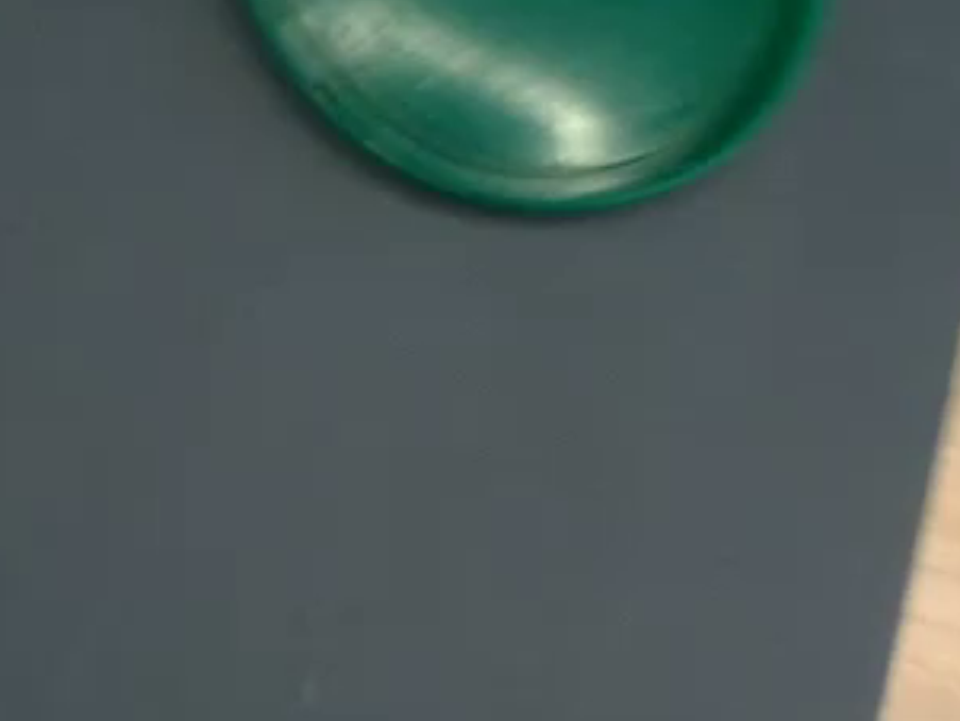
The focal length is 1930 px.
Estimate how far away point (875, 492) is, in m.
0.29
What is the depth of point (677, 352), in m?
0.28
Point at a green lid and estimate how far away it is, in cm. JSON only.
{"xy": [534, 46], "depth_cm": 27.8}
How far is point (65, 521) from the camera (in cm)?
26.1
